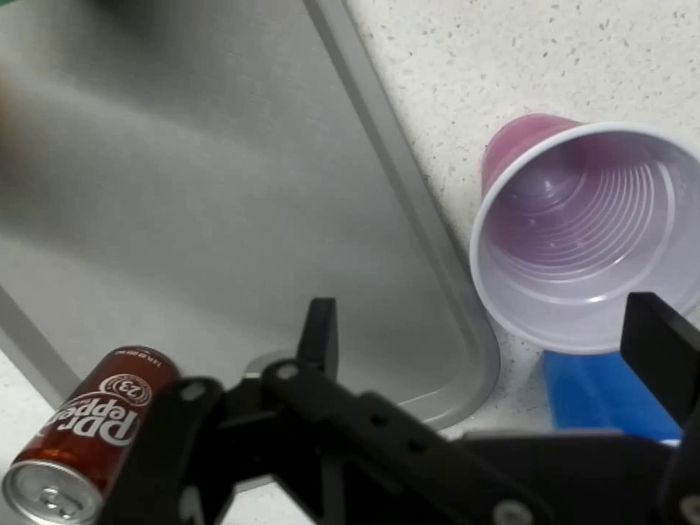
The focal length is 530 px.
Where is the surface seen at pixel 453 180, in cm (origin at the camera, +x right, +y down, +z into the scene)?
(6.0, -4.7, 30.5)

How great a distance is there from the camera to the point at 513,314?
21.4 cm

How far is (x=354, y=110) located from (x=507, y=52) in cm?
8.6

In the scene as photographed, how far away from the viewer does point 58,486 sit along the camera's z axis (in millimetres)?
292

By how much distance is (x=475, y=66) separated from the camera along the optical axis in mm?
277

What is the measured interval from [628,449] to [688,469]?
0.013 meters

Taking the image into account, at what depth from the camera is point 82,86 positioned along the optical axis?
0.303m

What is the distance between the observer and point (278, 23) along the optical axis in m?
0.277

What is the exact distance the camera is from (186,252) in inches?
13.41

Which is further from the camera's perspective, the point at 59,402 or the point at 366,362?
the point at 59,402

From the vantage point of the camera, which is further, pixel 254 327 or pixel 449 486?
pixel 254 327

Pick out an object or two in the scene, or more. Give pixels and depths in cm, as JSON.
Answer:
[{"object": "magenta cup", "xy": [594, 240], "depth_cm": 25.8}, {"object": "grey tray", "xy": [237, 219], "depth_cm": 32.7}]

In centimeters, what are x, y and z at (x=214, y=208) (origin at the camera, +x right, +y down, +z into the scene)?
(-8.1, -3.3, 32.6)

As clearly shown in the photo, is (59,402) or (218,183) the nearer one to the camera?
(218,183)

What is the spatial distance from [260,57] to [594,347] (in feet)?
0.715

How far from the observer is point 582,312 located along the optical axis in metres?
0.224

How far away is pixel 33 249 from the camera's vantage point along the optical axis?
352 mm

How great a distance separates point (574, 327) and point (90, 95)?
280 millimetres
